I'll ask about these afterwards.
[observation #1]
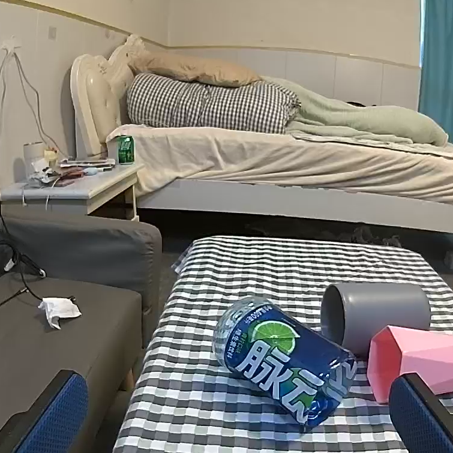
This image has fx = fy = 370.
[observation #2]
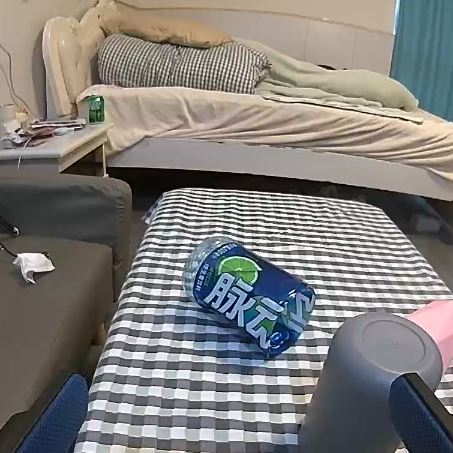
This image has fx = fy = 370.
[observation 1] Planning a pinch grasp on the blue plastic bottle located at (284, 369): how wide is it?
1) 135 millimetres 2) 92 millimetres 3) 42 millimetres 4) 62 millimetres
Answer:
4
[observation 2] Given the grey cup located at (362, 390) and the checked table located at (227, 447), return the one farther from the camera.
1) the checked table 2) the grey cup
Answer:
1
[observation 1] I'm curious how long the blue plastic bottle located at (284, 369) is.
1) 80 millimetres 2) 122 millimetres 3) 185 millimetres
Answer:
2
